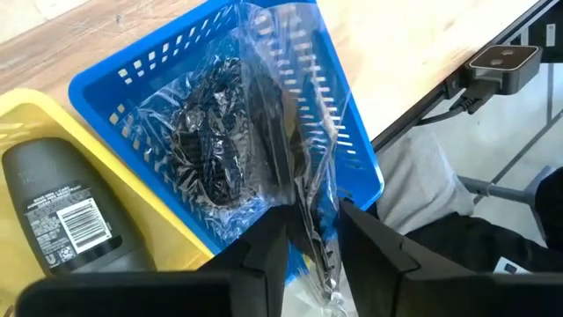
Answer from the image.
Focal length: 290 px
Question: Seen from the camera, to align the gripper with the dark grey mini bottle at <61, 211>, should I move the dark grey mini bottle at <61, 211> left or right?
Answer: right

Question: Which side of the frame, left or right, is free of the dark grey mini bottle at <61, 211>?
Answer: right

